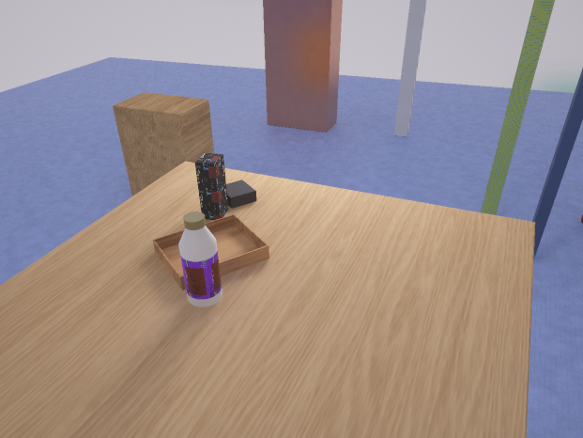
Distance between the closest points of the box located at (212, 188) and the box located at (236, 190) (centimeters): 0.7
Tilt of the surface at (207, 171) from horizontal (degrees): 90
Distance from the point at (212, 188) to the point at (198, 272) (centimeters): 26.0
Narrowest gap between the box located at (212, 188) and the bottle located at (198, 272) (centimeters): 20.2
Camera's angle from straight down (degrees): 60
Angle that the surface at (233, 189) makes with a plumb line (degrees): 90
